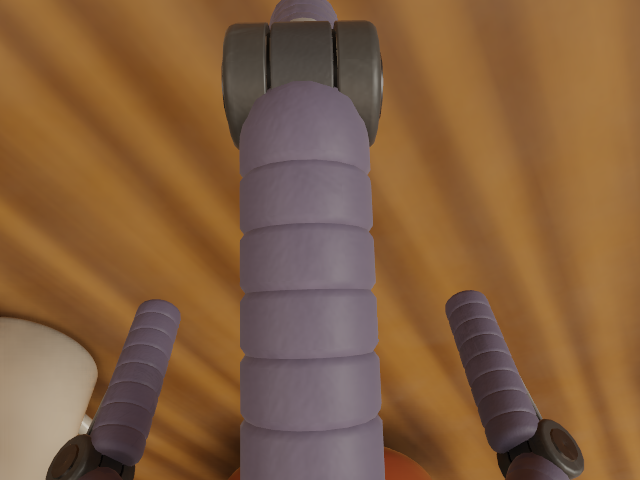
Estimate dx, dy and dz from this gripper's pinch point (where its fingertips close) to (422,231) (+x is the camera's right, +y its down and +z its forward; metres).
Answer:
(0.052, -0.003, 0.088)

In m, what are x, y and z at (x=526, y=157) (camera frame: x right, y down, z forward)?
(0.088, -0.035, 0.195)

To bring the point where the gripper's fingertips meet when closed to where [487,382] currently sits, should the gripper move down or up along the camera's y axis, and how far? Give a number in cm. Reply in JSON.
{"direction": "down", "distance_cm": 3.9}

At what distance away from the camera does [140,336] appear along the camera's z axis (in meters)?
0.134

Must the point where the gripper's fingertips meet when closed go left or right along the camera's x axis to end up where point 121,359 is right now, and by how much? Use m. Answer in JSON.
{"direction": "left", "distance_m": 0.054}

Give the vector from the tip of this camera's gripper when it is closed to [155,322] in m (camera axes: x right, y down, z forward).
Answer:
(-0.047, 0.026, 0.006)

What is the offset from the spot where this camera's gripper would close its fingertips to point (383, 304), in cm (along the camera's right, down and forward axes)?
(3.8, 3.7, 12.2)

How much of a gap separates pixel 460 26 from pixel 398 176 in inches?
2.49

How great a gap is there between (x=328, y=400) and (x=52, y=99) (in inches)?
7.15

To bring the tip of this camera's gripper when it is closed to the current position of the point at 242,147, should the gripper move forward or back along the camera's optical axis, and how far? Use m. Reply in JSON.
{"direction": "back", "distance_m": 0.087}

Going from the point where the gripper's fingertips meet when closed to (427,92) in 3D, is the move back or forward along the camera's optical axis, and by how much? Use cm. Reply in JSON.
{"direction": "forward", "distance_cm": 4.2}

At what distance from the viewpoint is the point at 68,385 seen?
251 millimetres

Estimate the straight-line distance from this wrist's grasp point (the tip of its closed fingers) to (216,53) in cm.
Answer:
8.1

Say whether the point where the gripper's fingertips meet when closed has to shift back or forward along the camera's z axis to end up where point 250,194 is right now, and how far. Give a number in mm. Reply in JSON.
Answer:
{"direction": "back", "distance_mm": 89}

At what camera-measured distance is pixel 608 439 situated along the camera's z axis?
37.0cm

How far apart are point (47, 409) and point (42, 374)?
1.8cm

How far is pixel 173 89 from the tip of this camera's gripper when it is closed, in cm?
8.6

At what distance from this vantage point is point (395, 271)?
0.238 m

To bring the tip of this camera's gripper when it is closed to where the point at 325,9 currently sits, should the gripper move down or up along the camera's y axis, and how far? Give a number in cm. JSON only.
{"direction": "up", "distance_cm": 4.1}

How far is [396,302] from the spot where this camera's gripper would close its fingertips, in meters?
0.134
